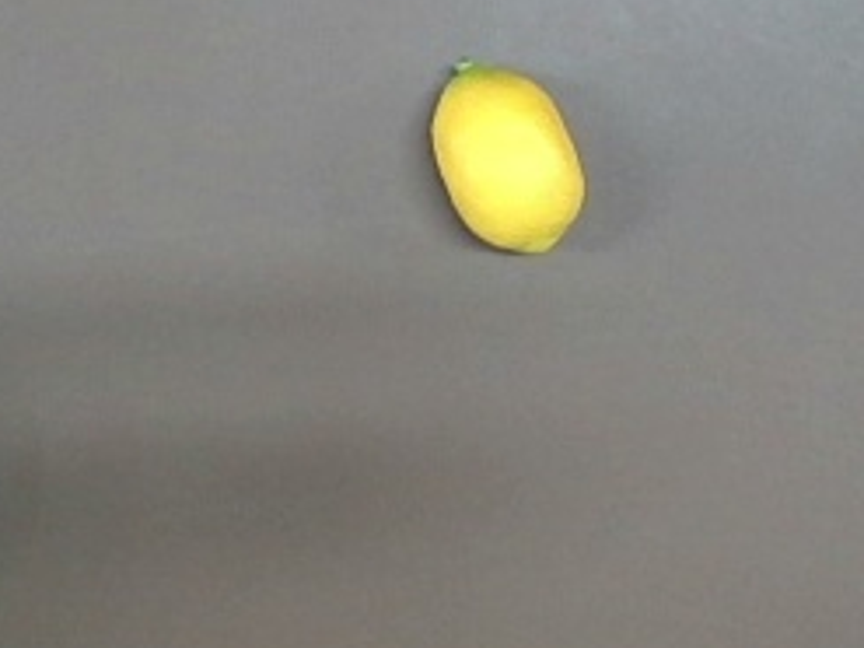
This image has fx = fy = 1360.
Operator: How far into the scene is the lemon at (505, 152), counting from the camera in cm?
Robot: The camera is separated from the lemon at (505, 152) by 58.7 centimetres.
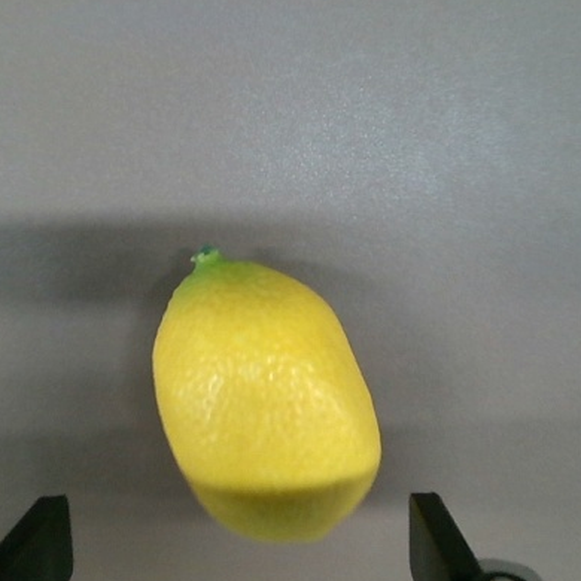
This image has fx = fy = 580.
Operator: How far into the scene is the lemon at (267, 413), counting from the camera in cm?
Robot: The camera is separated from the lemon at (267, 413) by 15.1 centimetres.
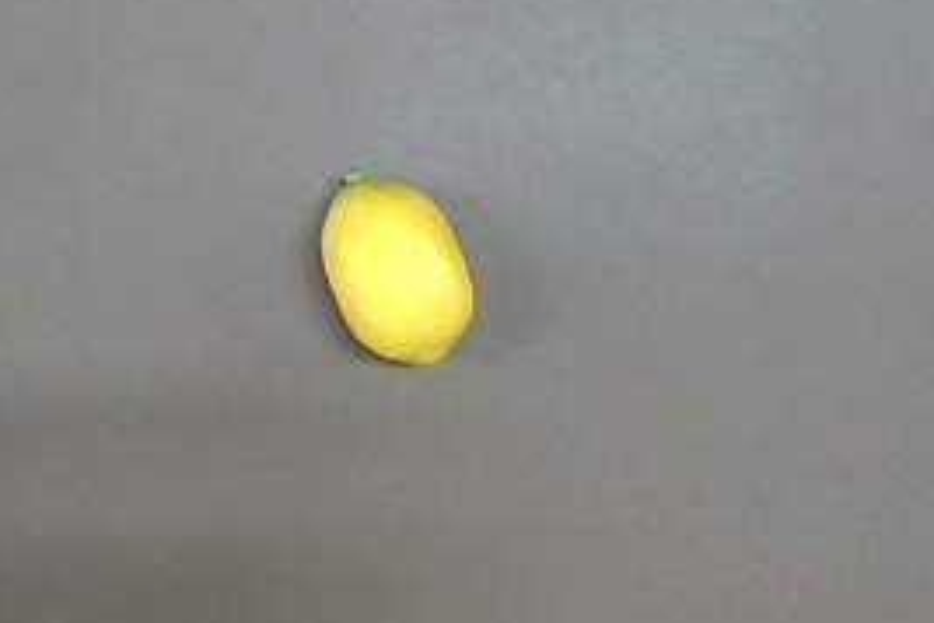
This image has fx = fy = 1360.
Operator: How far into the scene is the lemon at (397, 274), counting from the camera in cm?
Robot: The camera is separated from the lemon at (397, 274) by 58.4 centimetres.
